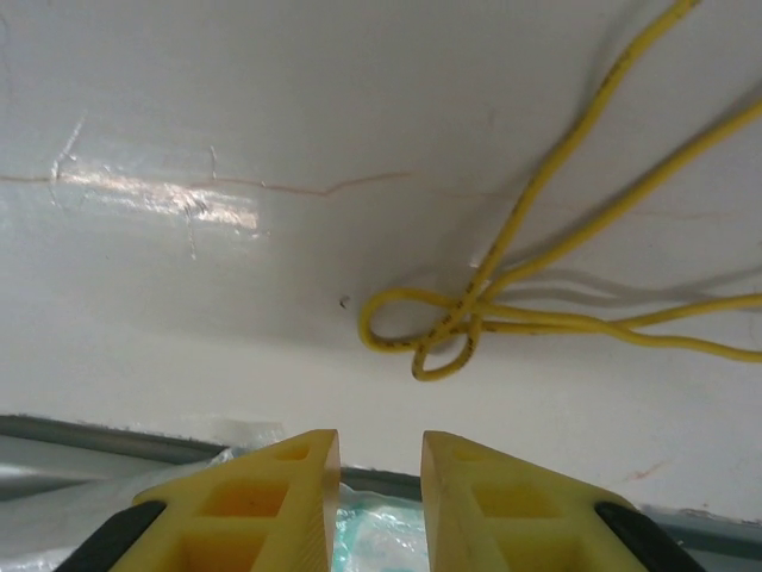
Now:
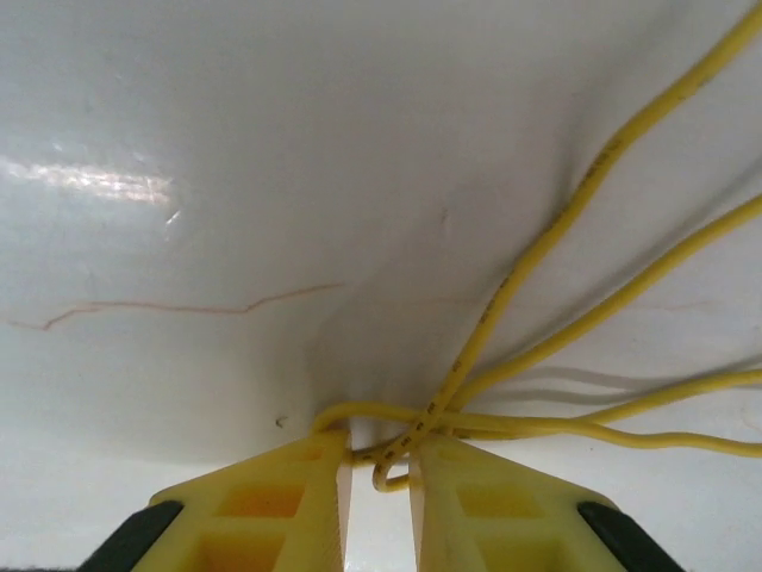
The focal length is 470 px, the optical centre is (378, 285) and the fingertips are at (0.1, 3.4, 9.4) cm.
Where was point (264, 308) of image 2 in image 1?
[341, 192]
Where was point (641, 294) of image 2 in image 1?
[642, 199]
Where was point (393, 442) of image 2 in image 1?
[425, 334]
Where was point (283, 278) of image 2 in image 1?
[359, 165]
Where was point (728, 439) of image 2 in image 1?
[730, 346]
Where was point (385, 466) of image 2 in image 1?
[421, 356]
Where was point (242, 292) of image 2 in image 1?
[325, 176]
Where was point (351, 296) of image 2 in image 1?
[411, 185]
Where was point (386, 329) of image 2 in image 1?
[435, 218]
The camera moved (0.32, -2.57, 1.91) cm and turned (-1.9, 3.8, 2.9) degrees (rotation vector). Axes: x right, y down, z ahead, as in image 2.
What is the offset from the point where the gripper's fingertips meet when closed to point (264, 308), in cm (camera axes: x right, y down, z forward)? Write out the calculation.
In image 1: (341, 192)
Lens distortion: small
Corrected for the turn = (341, 192) rotated by (1.9, -3.8, -2.9) degrees = (304, 178)
Disparity in y = 178 − 308 = -130 px
Pixels from centre = 178 − 285 = -107 px
Depth = (focal length × move down − pixels from centre × move ahead) ÷ disparity = (470 × (-2.57) − (-107) × 1.91) ÷ (-130) = (-1207.9 − (-204.37)) ÷ (-130) = -1003.53 ÷ (-130) = 7.7 cm
Right of the camera = (x − centre x) × depth ÷ focal length = (264 − 378) × 7.7 ÷ 470 = -1.9 cm
Down from the camera = (y − centre y) × depth ÷ focal length = (308 − 285) × 7.7 ÷ 470 = 0.4 cm
Offset = (right, down, depth) − fingertips = (-1.9, 0.4, 7.7) − (0.1, 3.4, 9.4) = (-2.0, -3.0, -1.7) cm
Would the fingertips close on that exact spot? no
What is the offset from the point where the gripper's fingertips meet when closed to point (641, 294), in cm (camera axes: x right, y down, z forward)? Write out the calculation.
In image 1: (642, 199)
Lens distortion: small
Corrected for the turn = (642, 199) rotated by (1.9, -3.8, -2.9) degrees = (599, 174)
Disparity in y = 174 − 294 = -120 px
Pixels from centre = 174 − 285 = -111 px
Depth = (focal length × move down − pixels from centre × move ahead) ÷ disparity = (470 × (-2.57) − (-111) × 1.91) ÷ (-120) = (-1207.9 − (-212.01)) ÷ (-120) = -995.89 ÷ (-120) = 8.3 cm
Right of the camera = (x − centre x) × depth ÷ focal length = (641 − 378) × 8.3 ÷ 470 = 4.6 cm
Down from the camera = (y − centre y) × depth ÷ focal length = (294 − 285) × 8.3 ÷ 470 = 0.2 cm
Offset = (right, down, depth) − fingertips = (4.6, 0.2, 8.3) − (0.1, 3.4, 9.4) = (4.5, -3.2, -1.1) cm
Would the fingertips close on that exact spot? no
